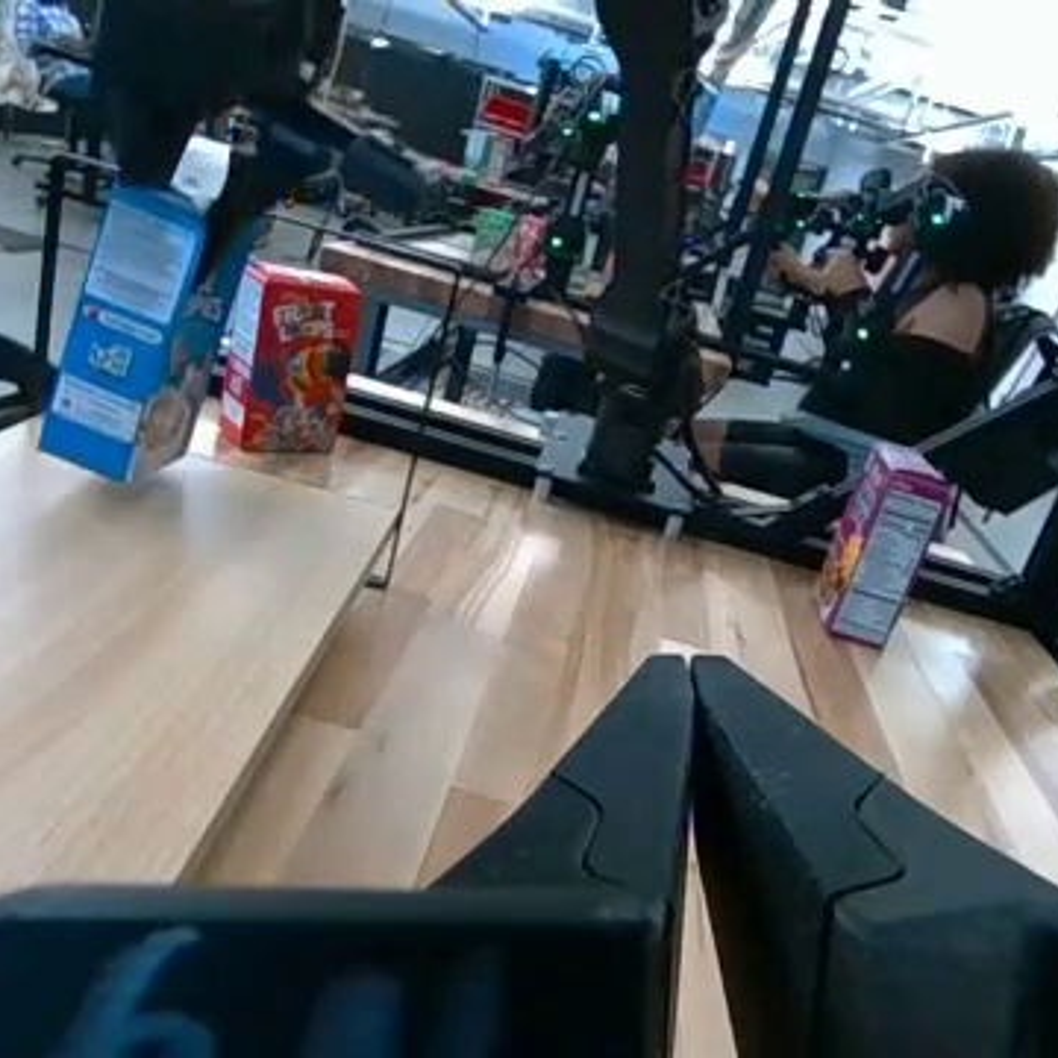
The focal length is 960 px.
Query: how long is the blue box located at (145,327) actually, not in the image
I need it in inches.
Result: roughly 5.0in
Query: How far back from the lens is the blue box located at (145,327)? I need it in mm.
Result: roughly 407mm
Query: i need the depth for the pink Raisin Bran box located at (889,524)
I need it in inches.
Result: roughly 24.5in
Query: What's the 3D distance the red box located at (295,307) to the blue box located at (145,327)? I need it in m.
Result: roughly 0.239m
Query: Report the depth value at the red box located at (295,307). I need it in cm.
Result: roughly 63.7cm
